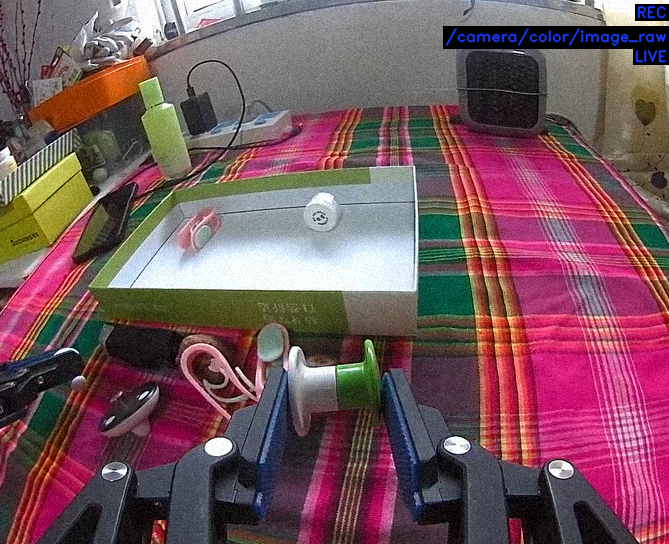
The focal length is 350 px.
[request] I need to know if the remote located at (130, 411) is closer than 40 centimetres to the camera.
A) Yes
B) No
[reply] A)
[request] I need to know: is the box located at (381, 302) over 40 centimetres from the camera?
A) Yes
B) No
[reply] B)
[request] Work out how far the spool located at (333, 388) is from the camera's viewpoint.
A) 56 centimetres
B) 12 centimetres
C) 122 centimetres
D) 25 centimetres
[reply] B)
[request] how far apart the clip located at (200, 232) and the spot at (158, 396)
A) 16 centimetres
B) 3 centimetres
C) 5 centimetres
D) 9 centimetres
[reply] A)
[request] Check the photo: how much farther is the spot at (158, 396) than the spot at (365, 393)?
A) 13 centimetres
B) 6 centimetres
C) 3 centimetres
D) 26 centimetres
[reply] B)
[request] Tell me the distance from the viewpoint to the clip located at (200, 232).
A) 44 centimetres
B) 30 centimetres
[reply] B)
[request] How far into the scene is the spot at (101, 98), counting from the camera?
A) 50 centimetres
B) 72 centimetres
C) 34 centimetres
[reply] A)
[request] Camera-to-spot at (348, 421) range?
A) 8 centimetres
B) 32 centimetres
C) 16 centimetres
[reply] C)
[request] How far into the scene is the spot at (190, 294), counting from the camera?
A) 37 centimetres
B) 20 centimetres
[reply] B)
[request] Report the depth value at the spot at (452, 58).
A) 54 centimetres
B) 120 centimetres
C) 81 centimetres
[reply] A)
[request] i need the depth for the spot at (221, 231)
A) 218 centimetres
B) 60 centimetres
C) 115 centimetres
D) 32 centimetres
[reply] D)
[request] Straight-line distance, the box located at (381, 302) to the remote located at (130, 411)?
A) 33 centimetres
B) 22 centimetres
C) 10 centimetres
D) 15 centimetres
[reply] D)
